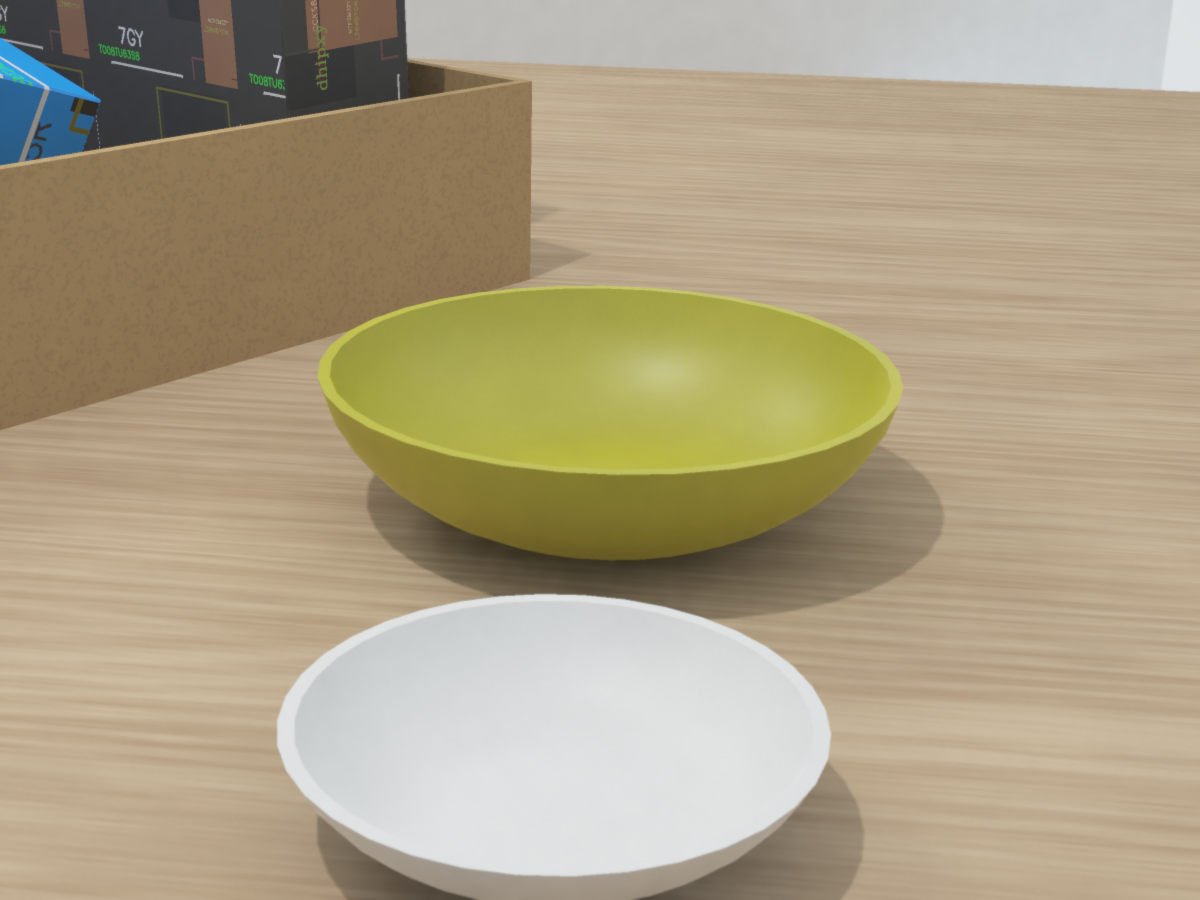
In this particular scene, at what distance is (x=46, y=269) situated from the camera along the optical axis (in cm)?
50.9

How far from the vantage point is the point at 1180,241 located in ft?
2.468

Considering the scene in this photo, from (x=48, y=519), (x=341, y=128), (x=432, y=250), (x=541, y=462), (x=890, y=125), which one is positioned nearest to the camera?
(x=48, y=519)

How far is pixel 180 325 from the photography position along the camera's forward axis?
0.551m

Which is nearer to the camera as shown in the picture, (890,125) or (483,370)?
(483,370)

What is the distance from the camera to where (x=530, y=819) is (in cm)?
32.2

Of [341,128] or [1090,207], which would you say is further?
[1090,207]

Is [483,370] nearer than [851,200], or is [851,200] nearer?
[483,370]

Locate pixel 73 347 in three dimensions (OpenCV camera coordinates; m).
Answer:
(-0.156, -0.030, 0.523)

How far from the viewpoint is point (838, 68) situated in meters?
4.962

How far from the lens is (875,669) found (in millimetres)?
388

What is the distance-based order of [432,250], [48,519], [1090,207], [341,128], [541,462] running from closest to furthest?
[48,519] → [541,462] → [341,128] → [432,250] → [1090,207]

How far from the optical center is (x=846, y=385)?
18.84 inches

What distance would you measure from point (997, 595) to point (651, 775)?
12.5cm

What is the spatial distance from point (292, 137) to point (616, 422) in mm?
150

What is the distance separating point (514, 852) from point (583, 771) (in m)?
0.030

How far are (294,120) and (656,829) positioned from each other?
31.9 cm

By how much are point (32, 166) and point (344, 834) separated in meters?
0.277

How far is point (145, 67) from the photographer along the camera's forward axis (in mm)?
652

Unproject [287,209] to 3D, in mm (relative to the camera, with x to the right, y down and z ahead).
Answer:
(-101, -78, 572)

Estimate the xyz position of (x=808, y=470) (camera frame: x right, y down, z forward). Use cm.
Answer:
(4.8, 0.5, 40.4)

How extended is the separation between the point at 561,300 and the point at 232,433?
0.103 m

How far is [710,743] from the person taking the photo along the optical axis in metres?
0.343
